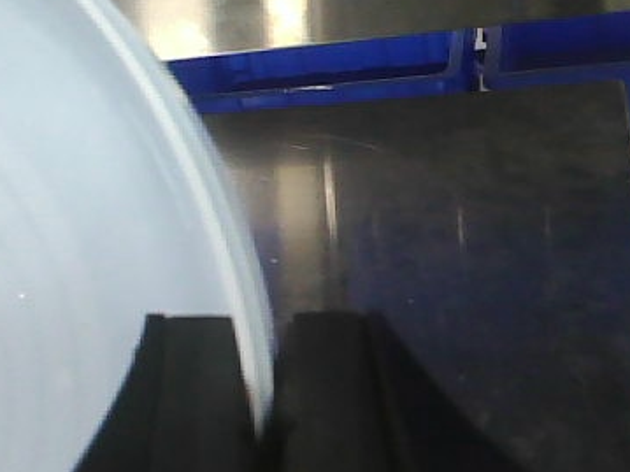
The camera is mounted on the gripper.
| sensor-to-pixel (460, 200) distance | 46.3 cm. |
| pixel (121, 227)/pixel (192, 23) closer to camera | Pixel (121, 227). |
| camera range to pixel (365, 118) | 53.7 cm. |
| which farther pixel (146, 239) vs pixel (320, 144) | Pixel (320, 144). |
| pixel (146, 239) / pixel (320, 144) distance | 39.7 cm. |
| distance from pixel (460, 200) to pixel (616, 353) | 11.8 cm. |
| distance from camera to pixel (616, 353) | 37.7 cm. |
